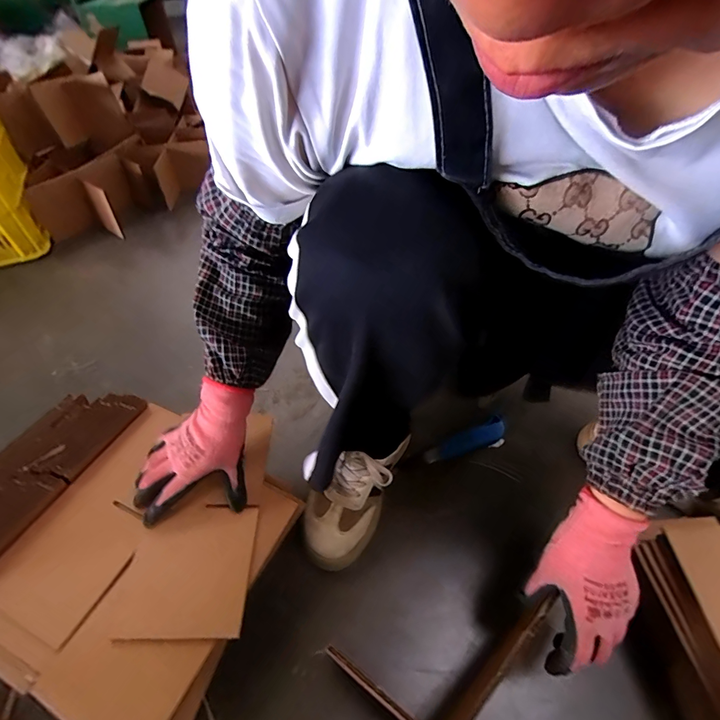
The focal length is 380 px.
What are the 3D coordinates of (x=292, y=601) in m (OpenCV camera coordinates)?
(-0.083, 0.297, 0.473)

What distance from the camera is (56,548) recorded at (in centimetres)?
43.1

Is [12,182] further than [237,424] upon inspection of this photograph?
Yes

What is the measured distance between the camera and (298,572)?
491 mm

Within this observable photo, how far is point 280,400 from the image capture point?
2.210 feet

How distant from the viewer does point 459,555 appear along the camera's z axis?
1.729 feet

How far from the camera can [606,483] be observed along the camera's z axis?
34.3 centimetres

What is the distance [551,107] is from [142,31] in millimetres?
2464

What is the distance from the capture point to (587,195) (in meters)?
0.211

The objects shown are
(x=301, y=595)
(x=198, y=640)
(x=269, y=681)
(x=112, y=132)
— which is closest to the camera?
(x=198, y=640)

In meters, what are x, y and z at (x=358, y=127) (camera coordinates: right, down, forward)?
(-0.001, -0.117, 0.194)

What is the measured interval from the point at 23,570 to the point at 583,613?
0.560 meters

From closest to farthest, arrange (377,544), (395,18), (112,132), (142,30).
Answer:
(395,18)
(377,544)
(112,132)
(142,30)

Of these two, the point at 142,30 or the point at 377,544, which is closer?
the point at 377,544

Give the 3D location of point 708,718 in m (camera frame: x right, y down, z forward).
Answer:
(0.331, 0.341, 0.365)

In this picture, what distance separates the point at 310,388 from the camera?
69.2cm

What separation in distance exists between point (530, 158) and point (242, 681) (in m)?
0.551

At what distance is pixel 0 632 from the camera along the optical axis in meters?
0.385

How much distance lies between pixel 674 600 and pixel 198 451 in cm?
52.7

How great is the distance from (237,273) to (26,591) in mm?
402

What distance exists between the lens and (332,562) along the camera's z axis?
1.562ft

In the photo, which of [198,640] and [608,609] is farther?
[198,640]

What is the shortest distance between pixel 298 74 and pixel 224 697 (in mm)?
558
